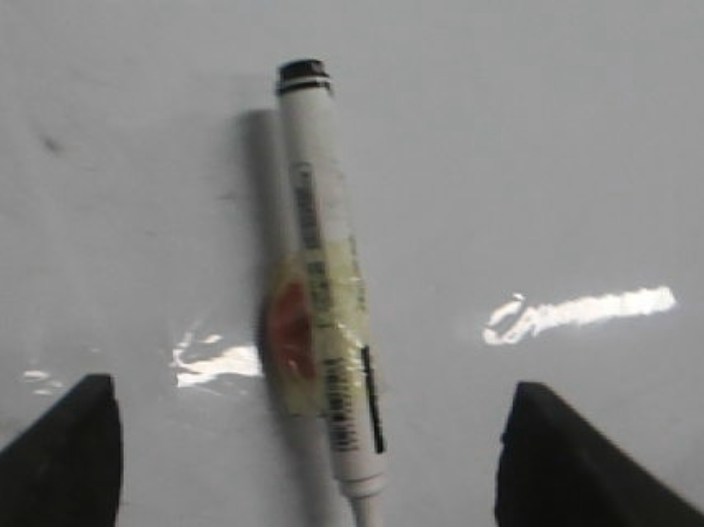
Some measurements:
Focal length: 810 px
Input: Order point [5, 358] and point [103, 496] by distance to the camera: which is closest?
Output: Point [103, 496]
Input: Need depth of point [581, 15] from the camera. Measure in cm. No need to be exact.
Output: 28 centimeters
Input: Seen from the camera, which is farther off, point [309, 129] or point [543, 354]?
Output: Point [543, 354]
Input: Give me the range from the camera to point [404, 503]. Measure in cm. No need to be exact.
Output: 24 centimeters
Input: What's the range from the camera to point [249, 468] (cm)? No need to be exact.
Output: 22 centimeters
